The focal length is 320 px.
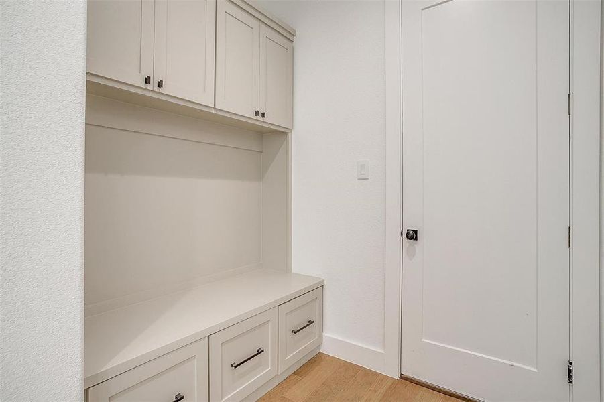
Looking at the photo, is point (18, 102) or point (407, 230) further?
point (407, 230)

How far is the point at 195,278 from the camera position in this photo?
6.57ft

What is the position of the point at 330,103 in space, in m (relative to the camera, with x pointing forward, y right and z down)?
(2.20, 0.20, -0.67)

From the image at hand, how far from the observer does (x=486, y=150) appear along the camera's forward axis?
65.2 inches

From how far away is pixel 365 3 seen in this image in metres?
2.04

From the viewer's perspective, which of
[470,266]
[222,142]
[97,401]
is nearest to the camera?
[97,401]

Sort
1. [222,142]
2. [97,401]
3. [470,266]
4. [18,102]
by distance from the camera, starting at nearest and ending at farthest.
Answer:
1. [18,102]
2. [97,401]
3. [470,266]
4. [222,142]

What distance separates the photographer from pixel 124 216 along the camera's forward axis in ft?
5.49

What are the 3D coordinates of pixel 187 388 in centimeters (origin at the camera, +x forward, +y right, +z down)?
(135, -48, 79)

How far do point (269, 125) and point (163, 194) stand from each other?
2.67 ft

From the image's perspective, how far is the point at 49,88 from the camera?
0.83 meters

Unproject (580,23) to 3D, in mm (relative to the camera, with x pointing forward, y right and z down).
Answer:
(1433, 1242, -794)

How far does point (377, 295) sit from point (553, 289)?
2.91 feet

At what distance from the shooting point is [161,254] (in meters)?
1.85

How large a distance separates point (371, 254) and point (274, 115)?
1132mm

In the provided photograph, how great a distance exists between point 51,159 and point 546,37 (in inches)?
80.1

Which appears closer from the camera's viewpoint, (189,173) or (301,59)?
(189,173)

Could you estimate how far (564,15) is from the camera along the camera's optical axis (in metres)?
1.47

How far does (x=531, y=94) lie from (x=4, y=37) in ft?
6.48

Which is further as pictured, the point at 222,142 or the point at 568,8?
the point at 222,142

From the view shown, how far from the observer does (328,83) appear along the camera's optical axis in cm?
221

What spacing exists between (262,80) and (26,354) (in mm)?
1791

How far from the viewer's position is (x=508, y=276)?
1616 millimetres
